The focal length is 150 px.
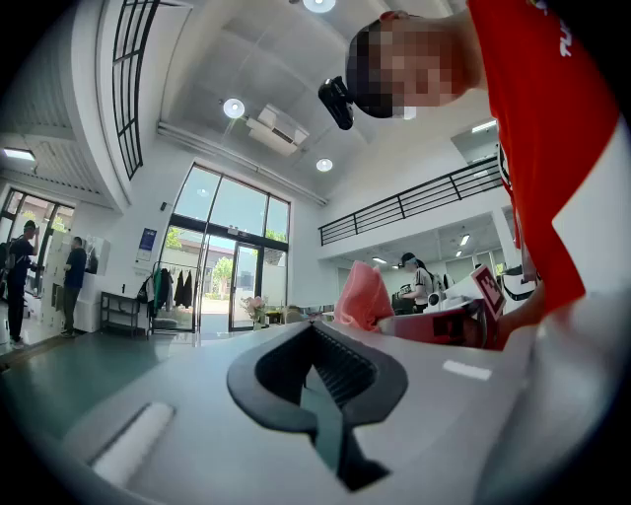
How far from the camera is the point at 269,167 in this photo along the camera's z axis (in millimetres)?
4751

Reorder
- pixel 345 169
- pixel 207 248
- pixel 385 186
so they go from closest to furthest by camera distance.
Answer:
1. pixel 207 248
2. pixel 385 186
3. pixel 345 169

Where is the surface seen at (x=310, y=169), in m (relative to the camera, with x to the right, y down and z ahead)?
(-0.094, -3.413, 5.837)

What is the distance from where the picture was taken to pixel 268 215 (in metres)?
5.034

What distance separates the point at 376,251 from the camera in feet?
17.100

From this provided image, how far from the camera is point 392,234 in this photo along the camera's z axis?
3972 mm

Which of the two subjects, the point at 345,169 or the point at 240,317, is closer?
the point at 240,317

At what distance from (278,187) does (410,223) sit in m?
4.427

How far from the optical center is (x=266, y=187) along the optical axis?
4851 mm

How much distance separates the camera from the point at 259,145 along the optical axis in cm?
446.0

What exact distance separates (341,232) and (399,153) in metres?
3.498

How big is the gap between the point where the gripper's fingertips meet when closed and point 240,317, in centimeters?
433.8

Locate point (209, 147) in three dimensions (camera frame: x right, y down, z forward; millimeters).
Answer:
(-2877, -2879, 3197)

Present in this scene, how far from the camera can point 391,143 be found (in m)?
4.336

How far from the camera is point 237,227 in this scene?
4.127m

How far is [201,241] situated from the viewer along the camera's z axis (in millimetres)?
3301

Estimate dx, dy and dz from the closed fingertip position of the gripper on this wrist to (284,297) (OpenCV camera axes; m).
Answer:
(-0.923, 1.503, 4.615)

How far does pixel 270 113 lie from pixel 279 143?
91.2cm

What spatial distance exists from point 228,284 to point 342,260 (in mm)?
4674

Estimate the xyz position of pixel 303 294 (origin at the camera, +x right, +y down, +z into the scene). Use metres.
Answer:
(-0.315, 1.527, 4.991)

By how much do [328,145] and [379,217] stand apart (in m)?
3.233

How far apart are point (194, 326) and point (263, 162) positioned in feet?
17.465

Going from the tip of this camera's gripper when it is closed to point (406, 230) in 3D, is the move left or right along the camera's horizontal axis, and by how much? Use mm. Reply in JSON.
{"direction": "right", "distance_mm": 2593}

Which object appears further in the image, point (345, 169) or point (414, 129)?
point (345, 169)

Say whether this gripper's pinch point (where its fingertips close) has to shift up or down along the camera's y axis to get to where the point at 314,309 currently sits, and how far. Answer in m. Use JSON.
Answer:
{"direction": "down", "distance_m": 1.834}

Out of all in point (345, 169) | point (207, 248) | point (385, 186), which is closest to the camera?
point (207, 248)
